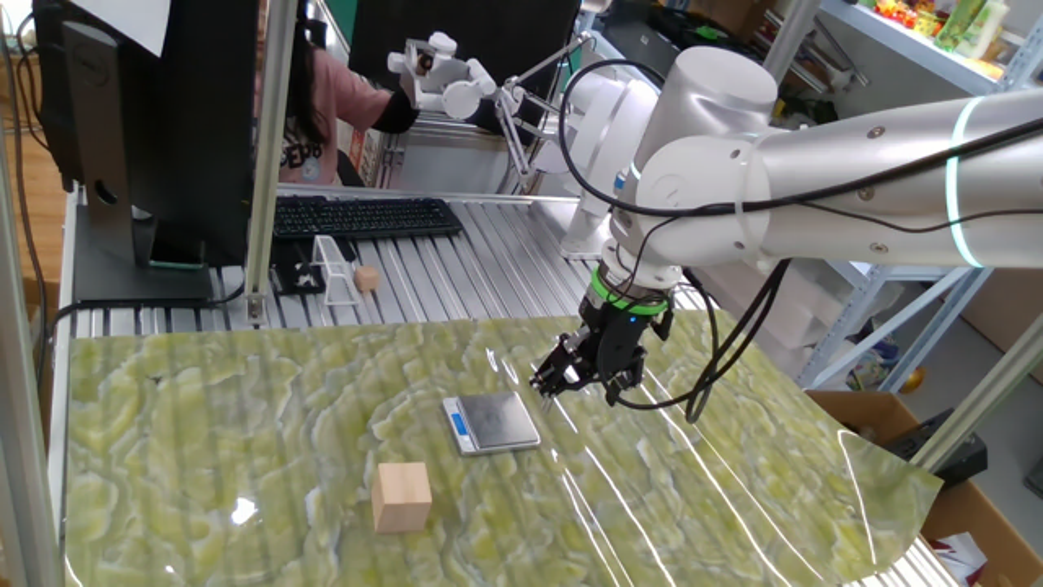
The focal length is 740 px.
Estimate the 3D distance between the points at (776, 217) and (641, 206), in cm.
11.7
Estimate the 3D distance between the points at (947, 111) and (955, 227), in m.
0.07
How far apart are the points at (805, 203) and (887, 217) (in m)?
0.05
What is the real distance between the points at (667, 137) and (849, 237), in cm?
25.6
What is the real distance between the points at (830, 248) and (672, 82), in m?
0.26
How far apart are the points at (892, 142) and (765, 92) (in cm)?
21.5
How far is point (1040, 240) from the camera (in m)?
0.39
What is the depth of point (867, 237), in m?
0.46
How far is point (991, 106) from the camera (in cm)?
40.7
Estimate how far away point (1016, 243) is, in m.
0.40
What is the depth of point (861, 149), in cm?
44.9
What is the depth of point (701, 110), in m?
0.64
